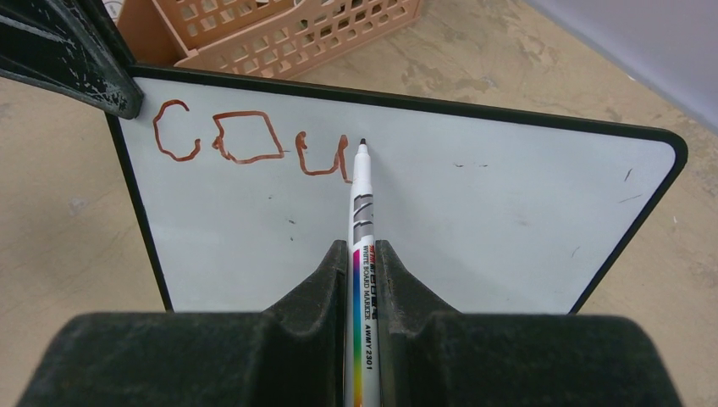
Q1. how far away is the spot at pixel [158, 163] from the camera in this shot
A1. 19.7 cm.

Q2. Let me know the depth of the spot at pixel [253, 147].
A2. 19.1 cm.

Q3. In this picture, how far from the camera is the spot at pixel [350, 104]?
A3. 17.6 cm.

